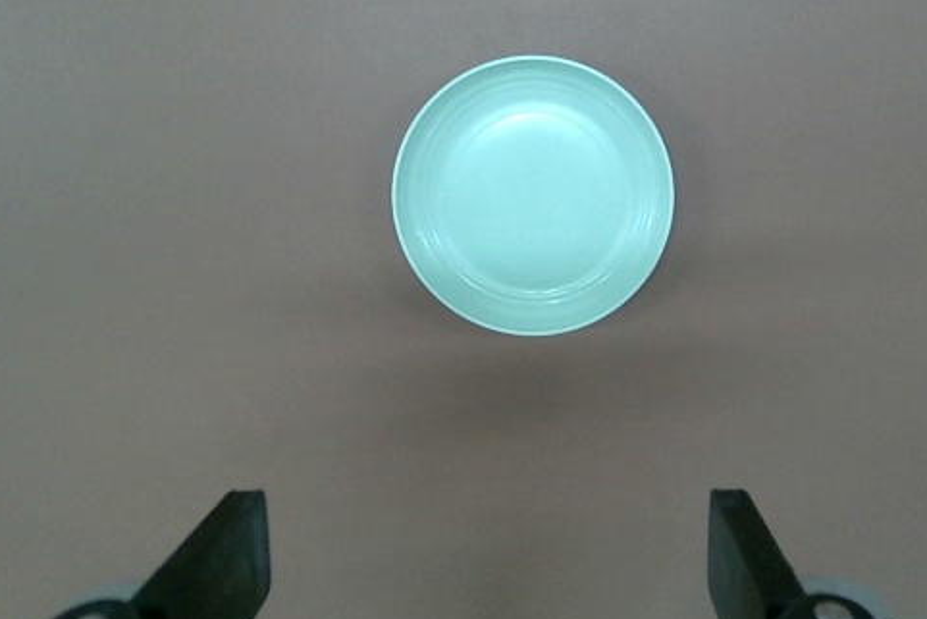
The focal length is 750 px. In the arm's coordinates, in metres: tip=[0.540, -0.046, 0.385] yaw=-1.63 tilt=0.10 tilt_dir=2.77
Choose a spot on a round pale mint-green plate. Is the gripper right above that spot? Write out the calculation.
Round pale mint-green plate: at (534, 174)
Where the gripper would land: (539, 212)
Offset right in the image: about -0.003 m
Offset up in the image: about 0.027 m
Image right, in the arm's axes = (cos(yaw), sin(yaw)) = (cos(-1.63), sin(-1.63)) = (-0.059, -0.998)
Image up, in the arm's axes = (-sin(yaw), cos(yaw)) = (0.998, -0.059)
Move = offset right * image right + offset up * image up = -0.003 * (-0.059, -0.998) + 0.027 * (0.998, -0.059) = (0.027, 0.001) m
New position = tip + move = (0.540, -0.046) + (0.027, 0.001) = (0.567, -0.045) m
Distance to move = sqrt(0.027^2 + 0.001^2) = 0.027 m
Lined up (within 0.02 m)? 0.027 >= 0.02, so no
